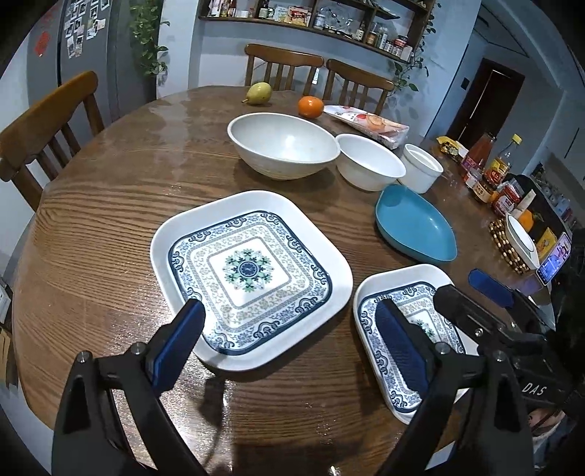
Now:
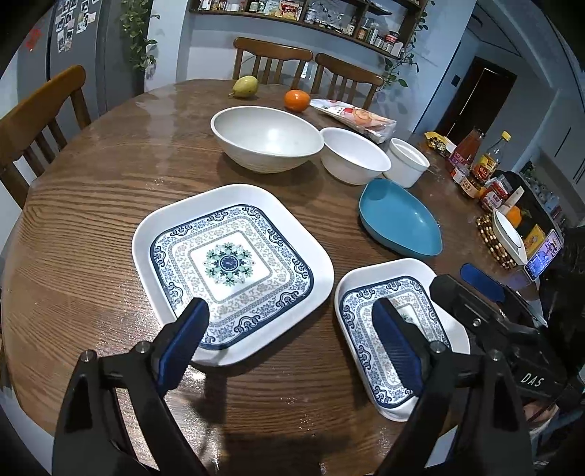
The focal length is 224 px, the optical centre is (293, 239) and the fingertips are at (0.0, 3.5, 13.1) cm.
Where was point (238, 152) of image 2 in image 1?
[255, 158]
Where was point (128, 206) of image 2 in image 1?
[145, 211]
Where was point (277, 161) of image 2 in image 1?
[294, 168]
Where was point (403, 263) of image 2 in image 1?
[418, 269]
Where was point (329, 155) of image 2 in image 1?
[345, 162]
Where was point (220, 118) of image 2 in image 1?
[236, 125]
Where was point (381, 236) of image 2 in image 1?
[397, 242]
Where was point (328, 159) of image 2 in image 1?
[344, 165]
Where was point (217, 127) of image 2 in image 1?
[234, 133]
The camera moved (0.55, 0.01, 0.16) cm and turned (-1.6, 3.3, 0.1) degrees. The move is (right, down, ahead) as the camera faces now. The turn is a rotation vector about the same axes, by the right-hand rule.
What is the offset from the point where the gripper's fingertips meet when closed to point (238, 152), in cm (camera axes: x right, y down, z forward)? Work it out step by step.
Match in image 1: (255, 158)
Lens distortion: small
With the camera's turn undone = (255, 158) rotated by (1.6, -3.3, -0.1) degrees = (241, 150)
Parallax in x = 241 - 238 = 3 px, too small to triangulate
Estimated depth ≈ 21.2 cm
Right of the camera ≈ -5.6 cm
Down from the camera ≈ -8.9 cm
From the fingertips = (right, down, depth) - fingertips = (-5.6, -8.9, 21.2) - (0.0, 3.5, 13.1) = (-5.6, -12.4, 8.1) cm
If I closed now, would that point be between the fingertips? no
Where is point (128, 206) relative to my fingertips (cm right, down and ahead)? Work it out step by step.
Match in image 1: (145, 211)
Lens distortion: too large to triangulate
Estimated depth ≈ 19.1 cm
Right of the camera ≈ -17.7 cm
Down from the camera ≈ -3.5 cm
From the fingertips = (right, down, depth) - fingertips = (-17.7, -3.5, 19.1) - (0.0, 3.5, 13.1) = (-17.7, -7.0, 6.0) cm
If I closed now, would that point be between the fingertips? no
